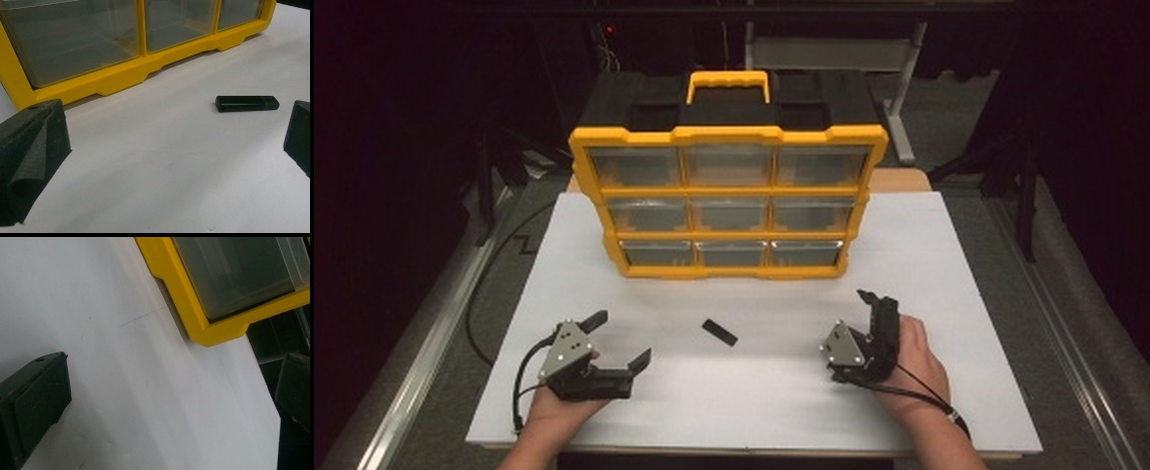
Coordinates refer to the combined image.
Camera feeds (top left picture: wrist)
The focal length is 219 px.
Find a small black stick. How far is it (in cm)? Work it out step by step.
Position in the image: (246, 103)
Opposite edges: (215, 104), (279, 104)
Span in pixels = 279 − 215 = 64 px
Actual span ≈ 6.4 cm
Distance = focal length × actual span / span in pixels = 219 × 6.4 / 64 = 21.9 cm
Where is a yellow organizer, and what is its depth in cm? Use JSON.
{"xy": [104, 83], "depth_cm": 22.3}
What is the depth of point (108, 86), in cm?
22.8
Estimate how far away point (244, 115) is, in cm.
21.5
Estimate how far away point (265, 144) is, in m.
0.186
